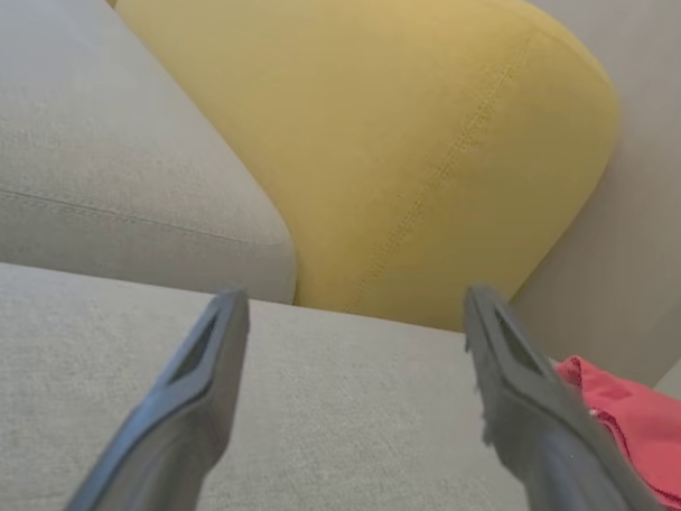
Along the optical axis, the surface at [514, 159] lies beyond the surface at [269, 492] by 376 millimeters.
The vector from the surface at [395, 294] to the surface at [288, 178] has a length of 203 millimeters.
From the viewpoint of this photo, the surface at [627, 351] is 686 millimeters away.
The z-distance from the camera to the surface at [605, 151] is 663 millimeters.
